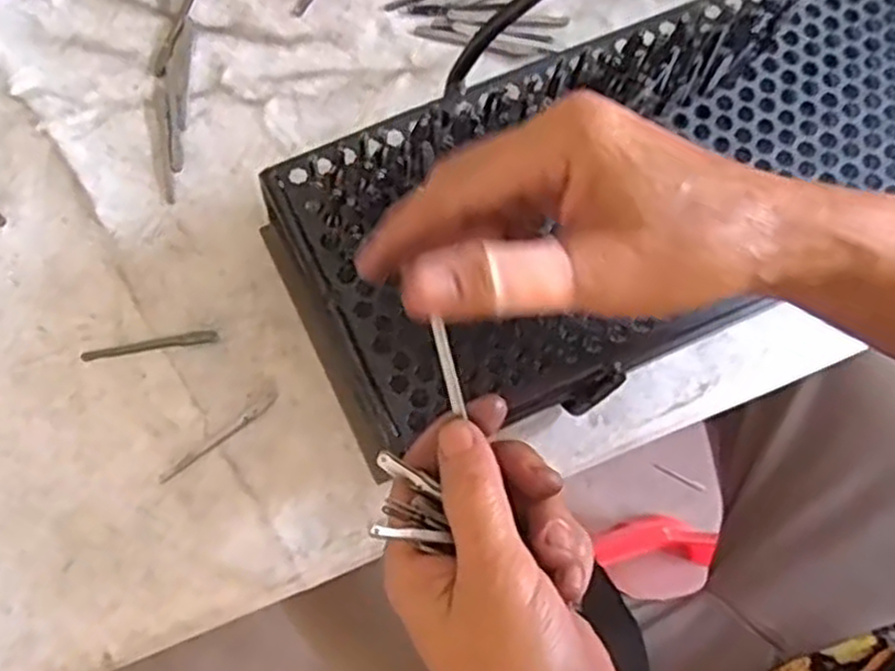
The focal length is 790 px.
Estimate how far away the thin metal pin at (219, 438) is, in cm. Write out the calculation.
Endpoints: (161, 484), (277, 394)
Real size ≈ 7.0 cm
Size in the image = √((277 - 161)² + (484 - 394)²) = 147 px
Distance from the camera = focal length × real size / size in the image = 790 × 7.0 / 147 = 37.6 cm
